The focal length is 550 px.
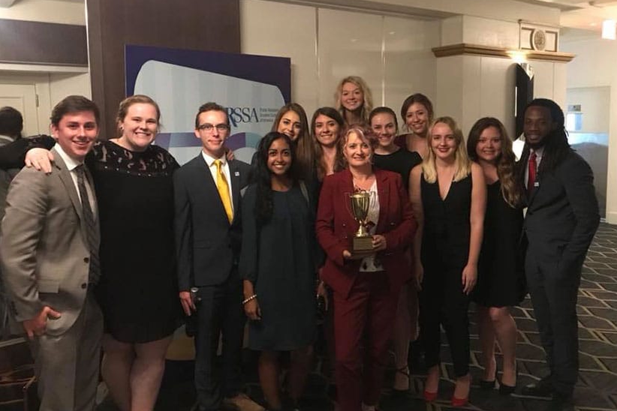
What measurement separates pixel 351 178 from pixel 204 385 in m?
1.23

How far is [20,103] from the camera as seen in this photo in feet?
11.0

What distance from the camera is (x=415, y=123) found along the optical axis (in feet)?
10.7

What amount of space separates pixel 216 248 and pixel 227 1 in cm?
229

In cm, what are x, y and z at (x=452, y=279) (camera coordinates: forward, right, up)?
(284, 74, -38)

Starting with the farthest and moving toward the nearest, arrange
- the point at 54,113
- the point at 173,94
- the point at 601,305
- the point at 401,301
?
the point at 601,305 > the point at 173,94 > the point at 401,301 > the point at 54,113

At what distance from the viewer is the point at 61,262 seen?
6.91 ft

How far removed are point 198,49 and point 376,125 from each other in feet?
5.20

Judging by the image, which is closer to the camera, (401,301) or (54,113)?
(54,113)

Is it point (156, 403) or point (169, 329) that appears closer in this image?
point (169, 329)

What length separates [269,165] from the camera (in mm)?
2546

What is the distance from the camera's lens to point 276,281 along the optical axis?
101 inches

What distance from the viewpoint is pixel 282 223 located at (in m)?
2.54

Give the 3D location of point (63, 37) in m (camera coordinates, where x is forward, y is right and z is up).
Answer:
(4.36, -1.92, 1.32)

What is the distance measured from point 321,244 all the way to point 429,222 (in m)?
0.65

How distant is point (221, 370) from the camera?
118 inches

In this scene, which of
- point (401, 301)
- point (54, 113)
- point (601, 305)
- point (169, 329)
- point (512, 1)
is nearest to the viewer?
point (54, 113)

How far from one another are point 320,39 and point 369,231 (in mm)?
2672

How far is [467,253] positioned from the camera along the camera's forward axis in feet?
9.25

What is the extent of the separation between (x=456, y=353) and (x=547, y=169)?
105 cm

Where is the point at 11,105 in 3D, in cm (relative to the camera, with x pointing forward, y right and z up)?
(329, -176, 59)

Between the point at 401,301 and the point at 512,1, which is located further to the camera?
the point at 512,1

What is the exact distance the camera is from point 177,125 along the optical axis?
3.71 m
